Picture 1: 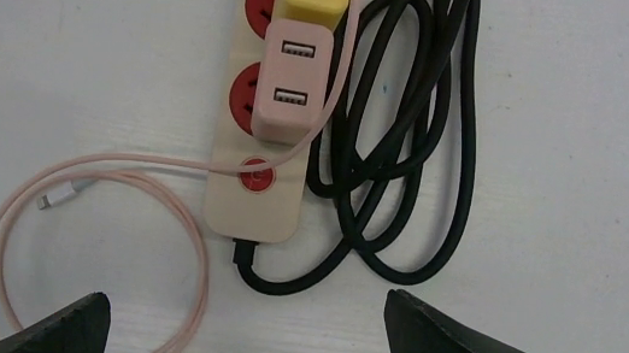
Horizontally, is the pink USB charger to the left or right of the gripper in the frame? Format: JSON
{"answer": "right"}
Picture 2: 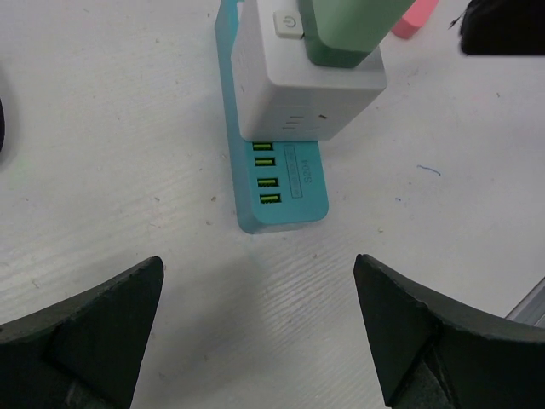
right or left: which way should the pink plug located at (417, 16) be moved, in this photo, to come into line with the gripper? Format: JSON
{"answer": "left"}
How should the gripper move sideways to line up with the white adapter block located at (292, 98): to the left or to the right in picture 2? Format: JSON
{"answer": "right"}
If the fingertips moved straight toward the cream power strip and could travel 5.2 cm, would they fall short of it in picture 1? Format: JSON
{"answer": true}
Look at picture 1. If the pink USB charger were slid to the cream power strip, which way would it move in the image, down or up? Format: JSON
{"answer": "down"}
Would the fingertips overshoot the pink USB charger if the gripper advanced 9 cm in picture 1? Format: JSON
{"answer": true}
